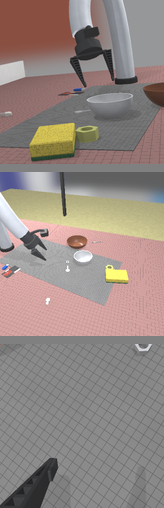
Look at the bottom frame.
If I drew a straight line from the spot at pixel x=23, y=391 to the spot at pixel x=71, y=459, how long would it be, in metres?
about 0.098 metres
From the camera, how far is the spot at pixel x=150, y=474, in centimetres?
about 17.4 centimetres
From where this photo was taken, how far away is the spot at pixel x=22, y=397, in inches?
about 8.5 inches
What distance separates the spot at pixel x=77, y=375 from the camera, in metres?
about 0.202 metres
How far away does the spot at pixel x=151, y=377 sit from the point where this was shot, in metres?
about 0.181 metres
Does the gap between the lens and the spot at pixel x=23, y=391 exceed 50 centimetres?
no
